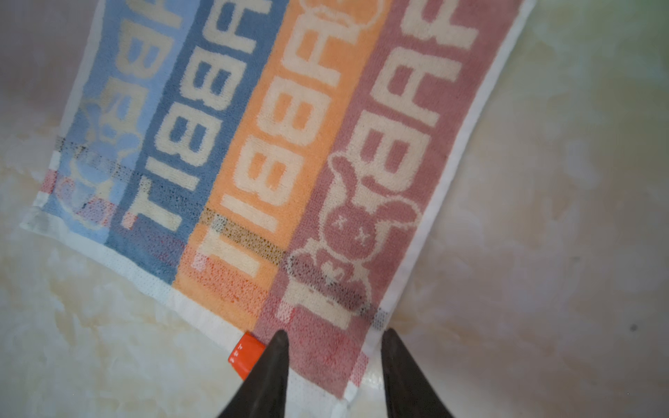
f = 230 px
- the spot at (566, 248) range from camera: 0.12 meters
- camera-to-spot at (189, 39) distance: 0.16 meters
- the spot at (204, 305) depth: 0.15 meters
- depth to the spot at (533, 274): 0.13 meters
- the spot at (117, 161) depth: 0.17 meters
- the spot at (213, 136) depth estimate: 0.16 meters
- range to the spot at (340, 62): 0.14 meters
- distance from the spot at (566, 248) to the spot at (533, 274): 0.02 meters
